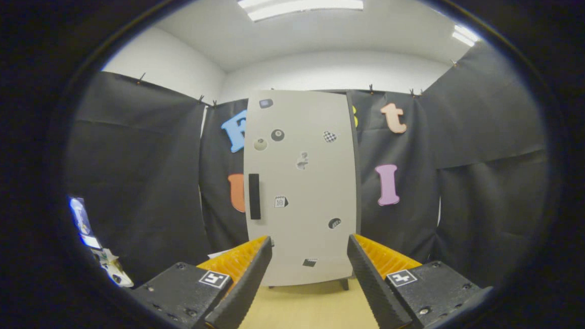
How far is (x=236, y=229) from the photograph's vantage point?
101.5cm

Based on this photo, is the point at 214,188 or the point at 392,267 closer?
the point at 392,267

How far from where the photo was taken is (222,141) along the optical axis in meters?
1.19

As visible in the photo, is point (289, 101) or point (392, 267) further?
point (289, 101)

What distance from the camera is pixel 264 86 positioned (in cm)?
134.1

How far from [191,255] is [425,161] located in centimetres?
187.5

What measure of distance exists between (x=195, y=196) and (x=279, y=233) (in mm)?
908

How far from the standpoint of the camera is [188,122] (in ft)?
3.37

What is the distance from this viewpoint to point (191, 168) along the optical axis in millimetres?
1033

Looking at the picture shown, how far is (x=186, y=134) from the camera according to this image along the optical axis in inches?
39.79

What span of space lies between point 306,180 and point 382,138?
2.842ft

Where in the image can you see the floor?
(305,313)

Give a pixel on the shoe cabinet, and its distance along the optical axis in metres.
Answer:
(301, 192), 0.451 metres

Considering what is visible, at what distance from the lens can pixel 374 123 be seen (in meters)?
1.06

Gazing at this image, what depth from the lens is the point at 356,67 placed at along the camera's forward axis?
3.876ft

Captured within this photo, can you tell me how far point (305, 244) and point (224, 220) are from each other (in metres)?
0.82

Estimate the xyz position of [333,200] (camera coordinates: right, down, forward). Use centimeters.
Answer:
(12.4, 12.5, 46.7)

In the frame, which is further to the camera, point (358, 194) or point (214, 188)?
point (214, 188)

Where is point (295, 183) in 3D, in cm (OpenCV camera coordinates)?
(0.7, 5.9, 45.1)
